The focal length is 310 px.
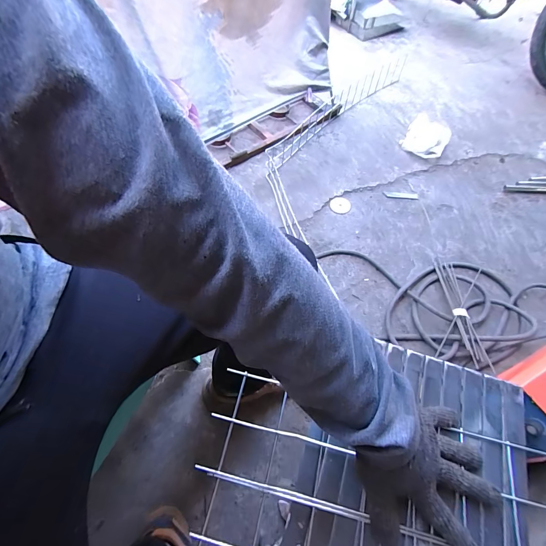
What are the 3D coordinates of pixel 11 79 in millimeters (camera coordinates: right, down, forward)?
(-88, -65, 103)

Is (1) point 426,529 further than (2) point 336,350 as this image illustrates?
Yes

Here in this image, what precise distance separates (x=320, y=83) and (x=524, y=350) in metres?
1.155

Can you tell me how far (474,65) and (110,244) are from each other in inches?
85.70

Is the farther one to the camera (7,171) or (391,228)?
(391,228)

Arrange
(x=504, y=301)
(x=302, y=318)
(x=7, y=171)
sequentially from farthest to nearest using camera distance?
(x=504, y=301), (x=302, y=318), (x=7, y=171)

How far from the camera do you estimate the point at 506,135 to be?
1274mm

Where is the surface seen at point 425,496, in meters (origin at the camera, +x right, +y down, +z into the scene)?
(0.155, 0.228, 0.312)

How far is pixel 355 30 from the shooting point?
1.695 metres

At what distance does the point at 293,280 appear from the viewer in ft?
0.583

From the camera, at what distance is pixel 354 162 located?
118.2 cm

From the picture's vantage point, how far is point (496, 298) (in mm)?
884

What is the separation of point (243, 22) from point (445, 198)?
35.81 inches

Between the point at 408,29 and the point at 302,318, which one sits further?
the point at 408,29

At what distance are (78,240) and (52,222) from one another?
0.041ft

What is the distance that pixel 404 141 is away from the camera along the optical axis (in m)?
1.248

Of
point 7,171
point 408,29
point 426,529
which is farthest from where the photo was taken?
point 408,29

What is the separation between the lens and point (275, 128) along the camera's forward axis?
1258 millimetres

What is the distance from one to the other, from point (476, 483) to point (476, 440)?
2.16 inches

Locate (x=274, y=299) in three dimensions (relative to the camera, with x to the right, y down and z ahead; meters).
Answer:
(0.001, 0.015, 0.174)

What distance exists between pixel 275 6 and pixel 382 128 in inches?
23.56

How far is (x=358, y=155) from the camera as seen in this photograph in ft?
3.955

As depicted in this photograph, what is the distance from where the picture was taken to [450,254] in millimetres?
972
